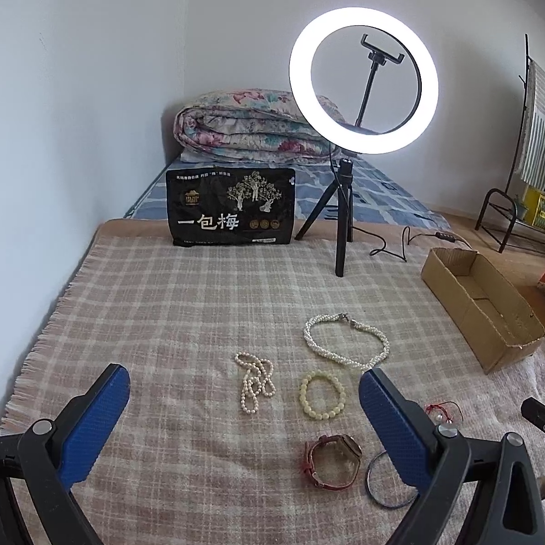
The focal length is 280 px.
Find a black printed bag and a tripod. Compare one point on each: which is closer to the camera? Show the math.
Black printed bag: at (213, 205), depth ≈ 49.5 cm
Tripod: at (340, 184), depth ≈ 44.4 cm
Comparison: 44.4 < 49.5
Closer to the camera: tripod
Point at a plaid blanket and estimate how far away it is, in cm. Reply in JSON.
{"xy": [193, 482], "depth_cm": 21.4}
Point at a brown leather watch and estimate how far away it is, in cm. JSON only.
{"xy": [351, 449], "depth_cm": 22.5}
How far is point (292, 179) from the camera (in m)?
0.48
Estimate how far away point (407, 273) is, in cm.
48.7
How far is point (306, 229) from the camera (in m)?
0.56
